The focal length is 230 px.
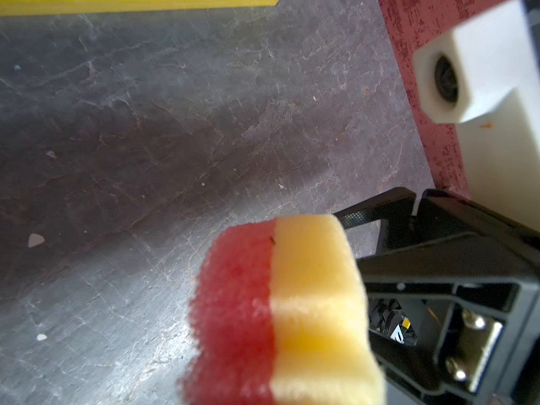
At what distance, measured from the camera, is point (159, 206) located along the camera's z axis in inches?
8.28

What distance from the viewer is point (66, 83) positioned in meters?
0.185

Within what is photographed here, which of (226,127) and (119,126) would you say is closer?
(119,126)

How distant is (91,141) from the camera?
0.190m

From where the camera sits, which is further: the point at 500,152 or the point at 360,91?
the point at 360,91

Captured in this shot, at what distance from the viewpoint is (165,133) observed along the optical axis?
219mm

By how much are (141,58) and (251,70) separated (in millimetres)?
116

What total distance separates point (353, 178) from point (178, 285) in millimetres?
278

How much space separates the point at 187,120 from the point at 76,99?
3.33 inches

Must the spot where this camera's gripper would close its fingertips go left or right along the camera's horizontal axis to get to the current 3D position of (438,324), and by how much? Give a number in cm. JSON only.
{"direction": "right", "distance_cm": 6.1}

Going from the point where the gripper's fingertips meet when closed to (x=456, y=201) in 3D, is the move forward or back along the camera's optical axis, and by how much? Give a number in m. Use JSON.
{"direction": "forward", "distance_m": 0.025}

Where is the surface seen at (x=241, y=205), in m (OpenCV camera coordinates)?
(-0.030, 0.003, 0.252)

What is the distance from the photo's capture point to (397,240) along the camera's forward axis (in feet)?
0.452

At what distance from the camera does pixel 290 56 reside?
0.310 meters

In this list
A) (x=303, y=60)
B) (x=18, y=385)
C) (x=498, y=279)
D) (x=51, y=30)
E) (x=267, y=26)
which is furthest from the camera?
(x=303, y=60)

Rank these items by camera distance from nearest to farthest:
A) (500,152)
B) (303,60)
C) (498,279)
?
1. (498,279)
2. (500,152)
3. (303,60)

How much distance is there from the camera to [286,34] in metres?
0.310

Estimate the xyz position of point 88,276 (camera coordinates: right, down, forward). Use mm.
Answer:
(-139, 54, 181)

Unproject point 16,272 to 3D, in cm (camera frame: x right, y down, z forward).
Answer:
(-17.3, 4.4, 16.2)

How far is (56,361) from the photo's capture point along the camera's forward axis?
167 mm

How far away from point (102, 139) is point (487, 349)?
0.260 metres

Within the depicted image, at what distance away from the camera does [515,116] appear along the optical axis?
0.075 m

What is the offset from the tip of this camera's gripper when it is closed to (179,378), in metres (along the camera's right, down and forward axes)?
(-0.081, 0.092, 0.106)

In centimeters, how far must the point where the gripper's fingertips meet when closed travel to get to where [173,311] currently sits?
15.0

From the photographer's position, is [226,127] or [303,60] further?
[303,60]

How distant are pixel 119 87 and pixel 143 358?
0.711 feet

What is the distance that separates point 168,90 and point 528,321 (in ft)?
0.895
